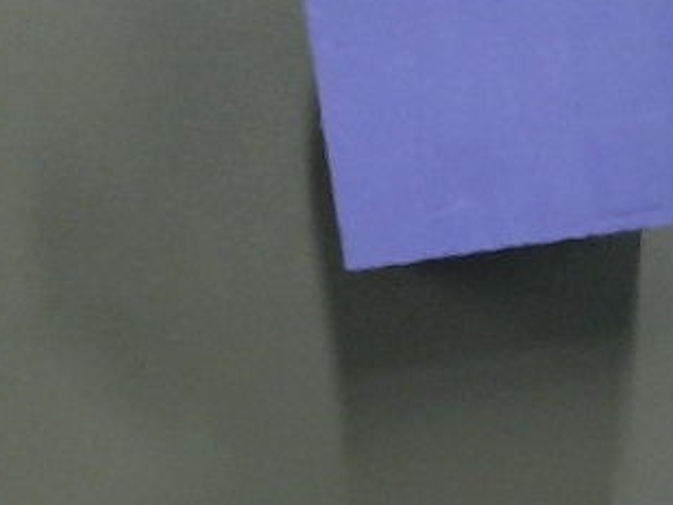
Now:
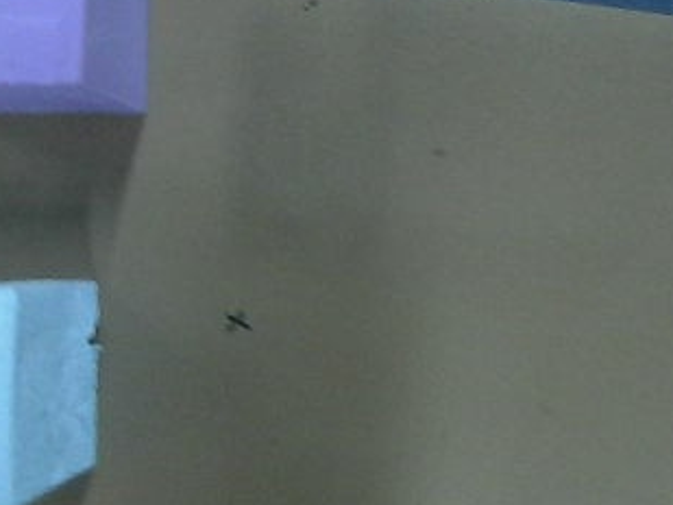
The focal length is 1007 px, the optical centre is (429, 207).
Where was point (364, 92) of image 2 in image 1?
out of view
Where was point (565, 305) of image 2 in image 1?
out of view
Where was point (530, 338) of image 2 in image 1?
out of view
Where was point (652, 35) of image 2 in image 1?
out of view
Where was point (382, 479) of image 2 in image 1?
out of view
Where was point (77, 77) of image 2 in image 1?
out of view
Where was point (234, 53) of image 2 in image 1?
out of view
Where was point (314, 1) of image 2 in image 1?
out of view
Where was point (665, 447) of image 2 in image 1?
out of view
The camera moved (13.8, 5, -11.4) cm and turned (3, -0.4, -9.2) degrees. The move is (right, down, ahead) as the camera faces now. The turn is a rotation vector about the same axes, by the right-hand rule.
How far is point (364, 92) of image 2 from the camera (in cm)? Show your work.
Match in image 1: out of view, so can't triangulate
Estimated depth ≈ 32.7 cm
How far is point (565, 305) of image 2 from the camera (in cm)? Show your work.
Match in image 1: out of view, so can't triangulate
Estimated depth ≈ 32.4 cm
